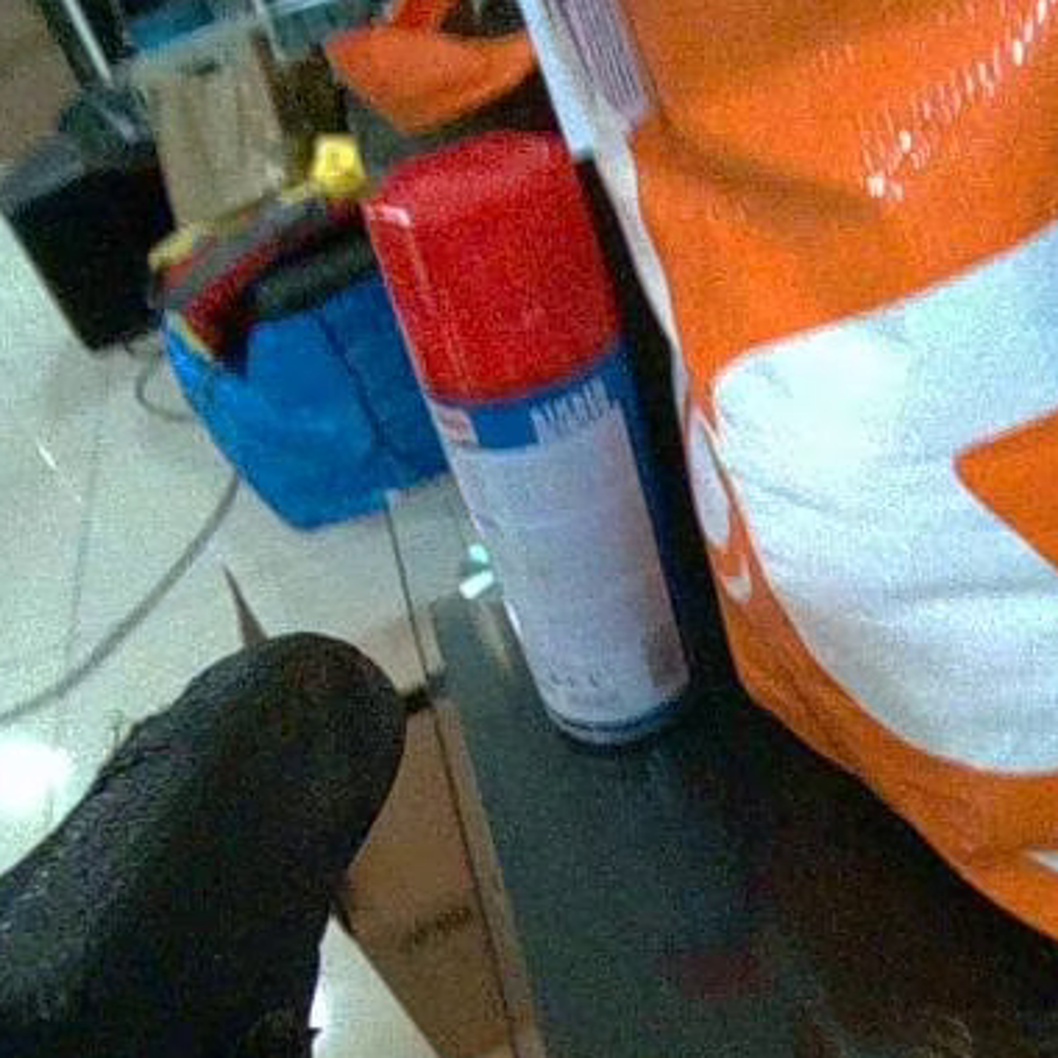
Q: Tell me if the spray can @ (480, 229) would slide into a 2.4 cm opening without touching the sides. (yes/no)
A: no
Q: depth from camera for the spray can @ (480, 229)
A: 289 mm
